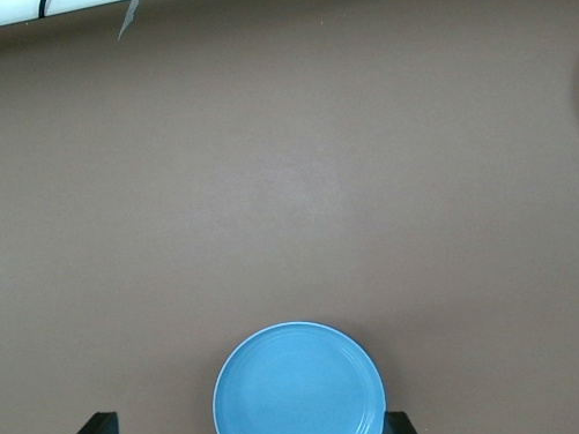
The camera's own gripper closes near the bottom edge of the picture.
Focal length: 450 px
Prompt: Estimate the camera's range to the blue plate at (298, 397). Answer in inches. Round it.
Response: 21

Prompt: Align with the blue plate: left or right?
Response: right

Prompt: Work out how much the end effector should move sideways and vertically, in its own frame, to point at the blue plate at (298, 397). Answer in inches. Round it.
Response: right 1 / down 6

